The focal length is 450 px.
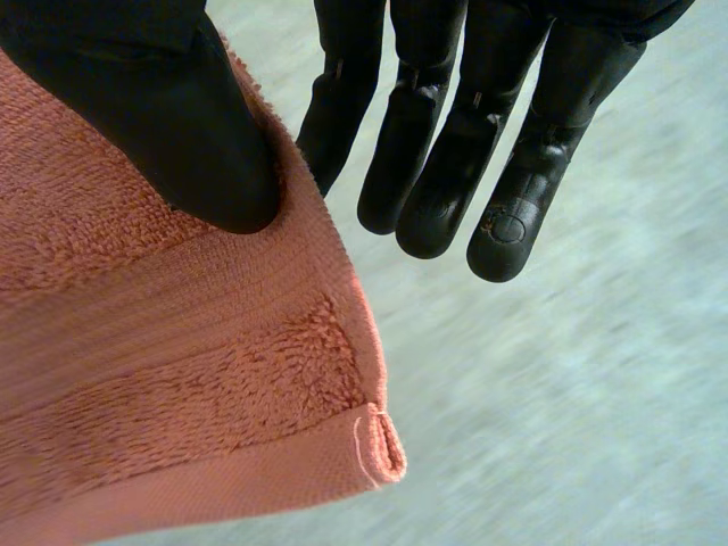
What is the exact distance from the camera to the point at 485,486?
52.8 centimetres

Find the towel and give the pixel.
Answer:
(158, 375)

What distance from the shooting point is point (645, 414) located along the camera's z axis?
0.537m

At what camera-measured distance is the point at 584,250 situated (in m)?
0.533

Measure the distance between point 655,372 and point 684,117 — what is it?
1.023 feet

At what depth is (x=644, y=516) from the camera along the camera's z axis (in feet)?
1.760

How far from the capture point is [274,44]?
534mm

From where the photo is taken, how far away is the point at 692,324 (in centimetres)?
53.9

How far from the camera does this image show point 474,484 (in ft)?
1.729

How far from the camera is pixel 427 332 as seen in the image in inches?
20.45

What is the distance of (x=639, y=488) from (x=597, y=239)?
0.306 meters

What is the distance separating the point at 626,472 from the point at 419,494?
0.831 ft

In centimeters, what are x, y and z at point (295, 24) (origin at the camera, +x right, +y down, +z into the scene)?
(-7.6, -28.8, 52.4)

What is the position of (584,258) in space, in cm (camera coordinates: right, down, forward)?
(26.8, -1.3, 53.4)

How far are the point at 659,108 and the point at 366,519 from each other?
1.975ft
